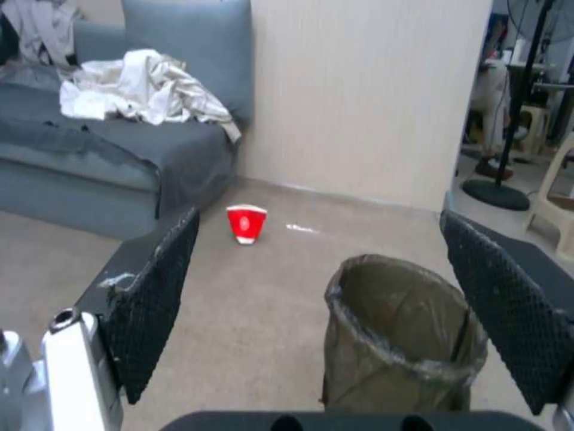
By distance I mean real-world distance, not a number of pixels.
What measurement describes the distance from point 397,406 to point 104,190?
975 mm

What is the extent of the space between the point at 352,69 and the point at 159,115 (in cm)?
90.8

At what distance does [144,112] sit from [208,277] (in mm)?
597

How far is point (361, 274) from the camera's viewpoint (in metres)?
0.566

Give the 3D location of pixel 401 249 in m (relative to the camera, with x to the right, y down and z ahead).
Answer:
(0.473, 0.104, 1.212)

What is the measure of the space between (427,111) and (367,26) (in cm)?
43.1

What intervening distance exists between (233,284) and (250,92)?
0.854m

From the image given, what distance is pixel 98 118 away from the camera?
104.8 centimetres

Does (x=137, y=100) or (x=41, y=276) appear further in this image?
(x=137, y=100)

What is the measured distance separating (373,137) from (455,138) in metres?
0.400

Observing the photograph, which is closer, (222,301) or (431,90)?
(222,301)

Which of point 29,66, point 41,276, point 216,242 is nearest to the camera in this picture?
point 41,276

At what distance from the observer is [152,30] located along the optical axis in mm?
1353

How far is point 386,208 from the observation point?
156.1 centimetres

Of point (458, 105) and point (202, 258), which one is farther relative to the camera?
point (458, 105)

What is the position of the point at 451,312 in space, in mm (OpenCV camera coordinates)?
(296, 129, 524)

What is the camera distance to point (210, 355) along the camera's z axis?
0.669 m

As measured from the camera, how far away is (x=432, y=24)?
4.417 ft

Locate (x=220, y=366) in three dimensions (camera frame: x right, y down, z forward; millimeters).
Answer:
(-149, 250, 648)

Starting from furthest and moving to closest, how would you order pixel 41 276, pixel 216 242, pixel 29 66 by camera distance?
1. pixel 29 66
2. pixel 216 242
3. pixel 41 276

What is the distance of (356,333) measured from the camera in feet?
1.356

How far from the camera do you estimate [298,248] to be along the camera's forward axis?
3.692 ft

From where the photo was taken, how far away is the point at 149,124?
43.78 inches
